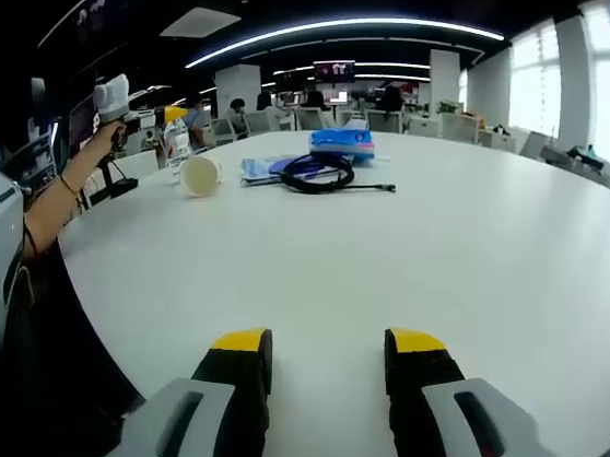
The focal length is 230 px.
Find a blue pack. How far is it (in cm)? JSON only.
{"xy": [336, 141], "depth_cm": 45.4}
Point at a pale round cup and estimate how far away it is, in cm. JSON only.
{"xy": [201, 172], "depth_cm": 35.2}
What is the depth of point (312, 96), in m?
2.776
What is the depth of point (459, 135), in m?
2.511
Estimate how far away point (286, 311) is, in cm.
15.8
